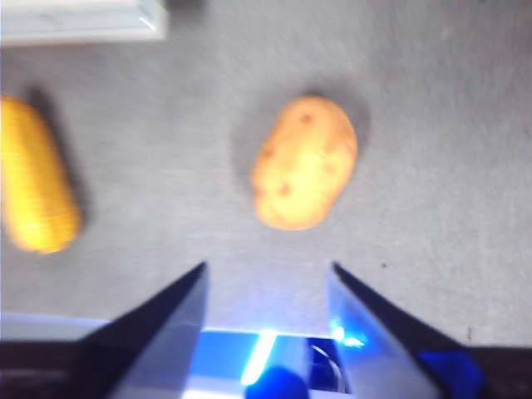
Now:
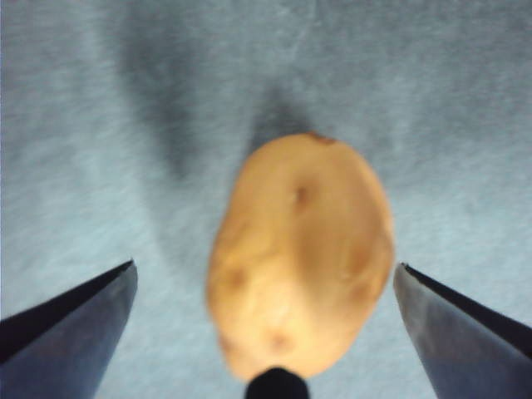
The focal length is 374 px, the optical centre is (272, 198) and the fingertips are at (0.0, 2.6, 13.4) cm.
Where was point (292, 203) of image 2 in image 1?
[301, 120]
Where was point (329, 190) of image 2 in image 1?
[320, 117]
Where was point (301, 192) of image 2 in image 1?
[307, 116]
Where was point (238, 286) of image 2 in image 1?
[269, 156]
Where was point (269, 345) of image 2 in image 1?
[279, 189]
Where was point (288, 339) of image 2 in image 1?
[289, 186]
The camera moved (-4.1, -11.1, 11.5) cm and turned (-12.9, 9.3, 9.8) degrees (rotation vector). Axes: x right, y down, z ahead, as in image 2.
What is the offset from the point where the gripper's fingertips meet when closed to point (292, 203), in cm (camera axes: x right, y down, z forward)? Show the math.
Match in image 1: (301, 120)
Lens distortion: small
Without the rotation = (301, 120) rotated by (12.9, -9.3, -9.8) degrees = (218, 27)
Parallax in y = 27 - 203 = -176 px
Pixels from centre = 27 - 198 = -171 px
Depth = (focal length · move down - pixels from centre · move ahead) / parallax = (374 · (-11.1) - (-171) · 11.5) / (-176) = (-4151.4 - (-1966.5)) / (-176) = -2184.9 / (-176) = 12.4 cm
Right of the camera = (x - centre x) · depth / focal length = (292 - 272) · 12.4 / 374 = 0.7 cm
Down from the camera = (y - centre y) · depth / focal length = (203 - 198) · 12.4 / 374 = 0.2 cm
Offset = (right, down, depth) - fingertips = (0.7, 0.2, 12.4) - (0.0, 2.6, 13.4) = (0.7, -2.4, -1.0) cm
Between the fingers? no
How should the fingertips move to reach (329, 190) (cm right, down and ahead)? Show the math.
Match in image 1: (320, 117)
Lens distortion: small
Without the rotation = (320, 117) rotated by (12.9, -9.3, -9.8) degrees = (237, 21)
Parallax in y = 21 - 190 = -169 px
Pixels from centre = 21 - 198 = -177 px
Depth = (focal length · move down - pixels from centre · move ahead) / parallax = (374 · (-11.1) - (-177) · 11.5) / (-169) = (-4151.4 - (-2035.5)) / (-169) = -2115.9 / (-169) = 12.5 cm
Right of the camera = (x - centre x) · depth / focal length = (329 - 272) · 12.5 / 374 = 1.9 cm
Down from the camera = (y - centre y) · depth / focal length = (190 - 198) · 12.5 / 374 = -0.3 cm
Offset = (right, down, depth) - fingertips = (1.9, -0.3, 12.5) - (0.0, 2.6, 13.4) = (1.9, -2.9, -0.9) cm
Between the fingers? no
